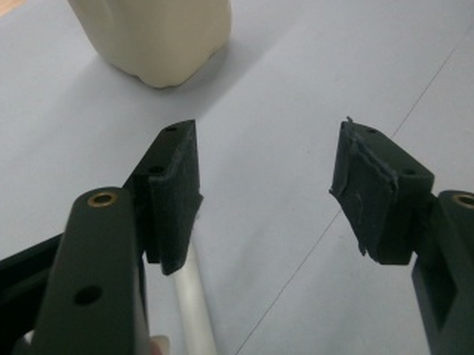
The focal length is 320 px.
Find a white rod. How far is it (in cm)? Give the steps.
Location: (190, 303)
Endpoints: (179, 304), (205, 299)
Apparent size = sqrt((205 - 179)^2 + (304 - 299)^2) = 26 px
True size: about 1.3 cm
Distance from the camera = focal length * true size / apparent size = 320 * 1.3 / 26 = 16.0 cm
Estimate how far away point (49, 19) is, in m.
0.26
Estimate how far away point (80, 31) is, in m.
0.25
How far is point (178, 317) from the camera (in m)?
0.16
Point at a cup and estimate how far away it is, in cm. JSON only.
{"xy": [157, 37], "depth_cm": 17.8}
